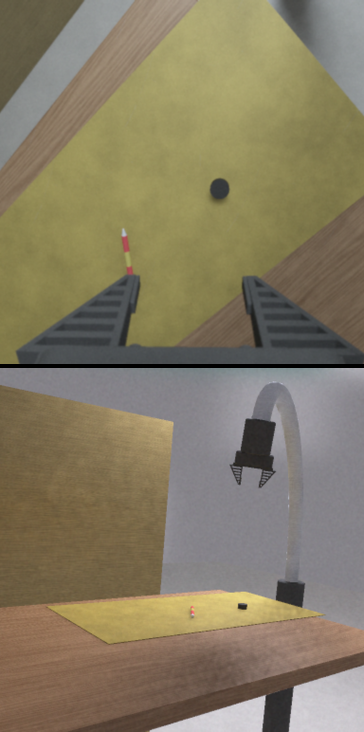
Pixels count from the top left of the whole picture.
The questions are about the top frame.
Q: Does the extended centerline of the gripper come within 40 mm of the cap seen at (220, 188)? (Y/N)
A: N
Q: Find the left/right offset of the pen seen at (127, 253) relative to the tips of the gripper. Measure in millimeters. Use signs: + is right.
A: -84
Q: What is the depth gap between the gripper fingertips and the pen seen at (127, 253), along the approach direction only? Measure in millimeters.
A: 277
